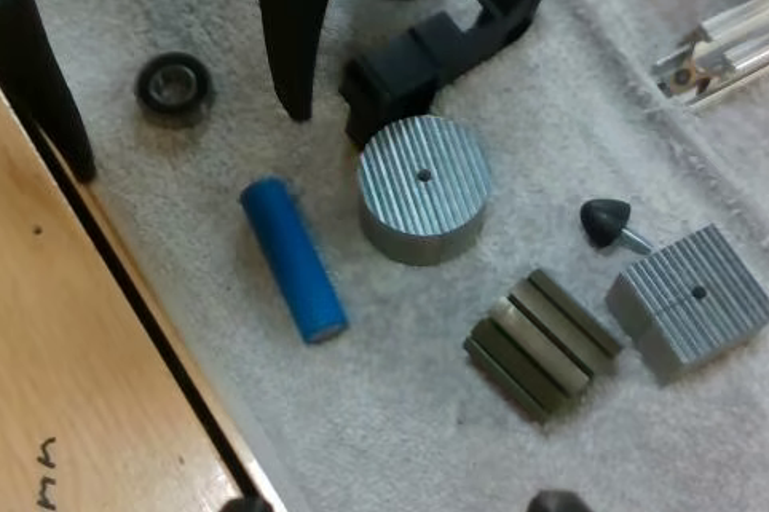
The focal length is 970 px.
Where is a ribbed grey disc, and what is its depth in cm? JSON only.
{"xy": [425, 176], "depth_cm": 35.8}
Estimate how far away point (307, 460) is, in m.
0.348
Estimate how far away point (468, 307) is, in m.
0.368
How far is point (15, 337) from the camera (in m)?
0.365
